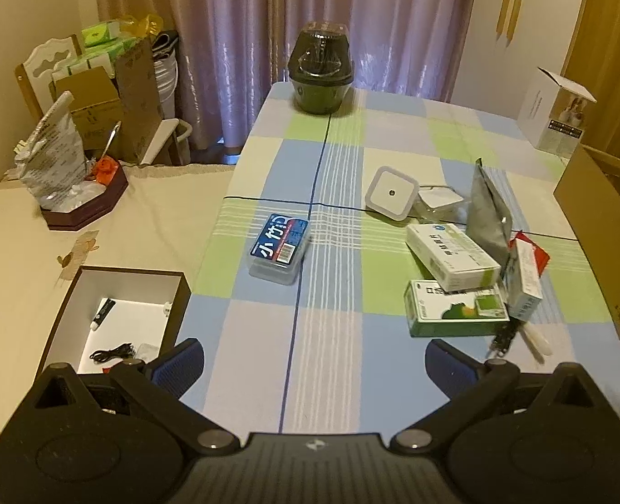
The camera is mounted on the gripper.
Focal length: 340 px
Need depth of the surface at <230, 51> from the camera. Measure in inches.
54.6 inches

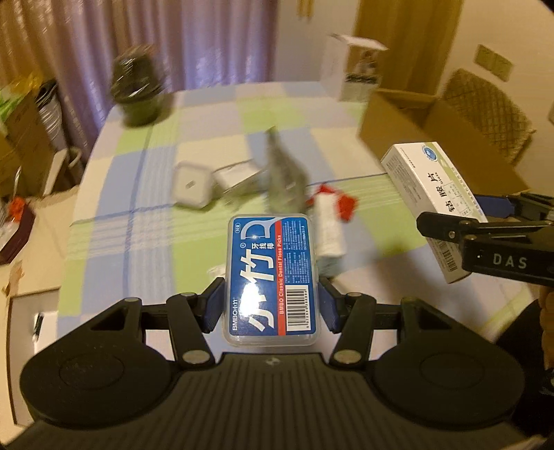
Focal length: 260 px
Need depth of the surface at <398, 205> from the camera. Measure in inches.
17.0 inches

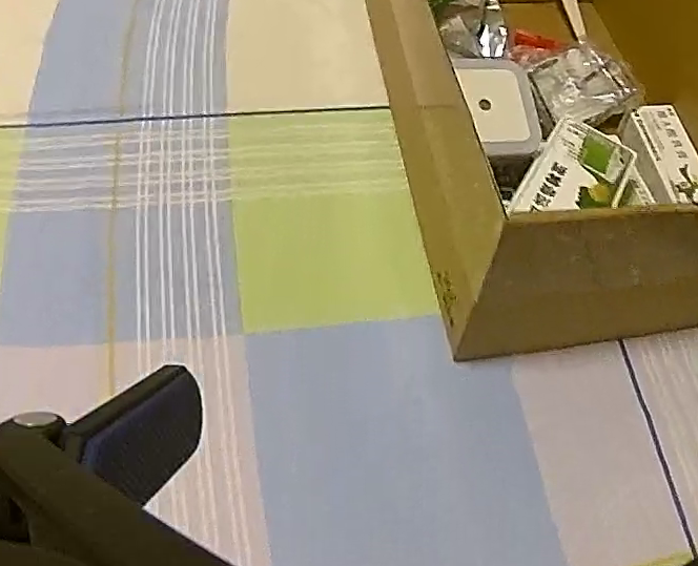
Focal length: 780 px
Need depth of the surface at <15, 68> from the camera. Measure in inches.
21.2 inches

